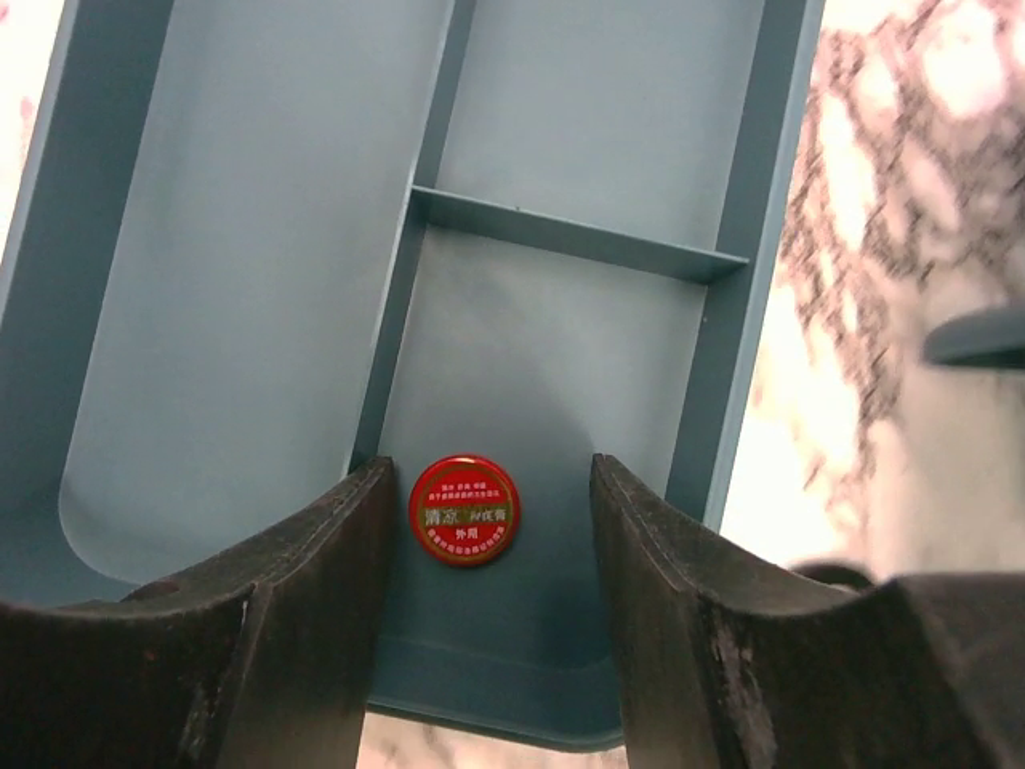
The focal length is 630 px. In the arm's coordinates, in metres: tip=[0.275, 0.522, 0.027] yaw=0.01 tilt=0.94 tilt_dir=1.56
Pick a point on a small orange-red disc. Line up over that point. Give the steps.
Small orange-red disc: at (465, 500)
Where the gripper would land: (491, 471)
Offset right in the image ≈ -0.006 m
Offset up in the image ≈ -0.007 m
Image right, in the arm's axes = (cos(yaw), sin(yaw)) = (cos(0.01), sin(0.01)) = (1.000, 0.010)
Image up, in the arm's axes = (-sin(yaw), cos(yaw)) = (-0.010, 1.000)
Move = offset right * image right + offset up * image up = -0.006 * (1.000, 0.010) + (-0.007) * (-0.010, 1.000) = (-0.006, -0.007) m
New position = tip + move = (0.275, 0.522) + (-0.006, -0.007) = (0.269, 0.515) m
Length of the move = sqrt((-0.006)^2 + (-0.007)^2) = 0.009 m
Already lined up (within 0.02 m)? 0.009 < 0.02, so yes
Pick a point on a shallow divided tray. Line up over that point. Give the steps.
Shallow divided tray: at (325, 236)
Where the gripper would land: (491, 471)
Offset right in the image ≈ -0.040 m
Offset up in the image ≈ 0.057 m
Image right, in the arm's axes = (cos(yaw), sin(yaw)) = (cos(0.01), sin(0.01)) = (1.000, 0.010)
Image up, in the arm's axes = (-sin(yaw), cos(yaw)) = (-0.010, 1.000)
Move = offset right * image right + offset up * image up = -0.040 * (1.000, 0.010) + 0.057 * (-0.010, 1.000) = (-0.041, 0.057) m
New position = tip + move = (0.275, 0.522) + (-0.041, 0.057) = (0.234, 0.579) m
Length of the move = sqrt((-0.041)^2 + 0.057^2) = 0.070 m
Already lined up (within 0.02 m)? 0.070 >= 0.02, so no
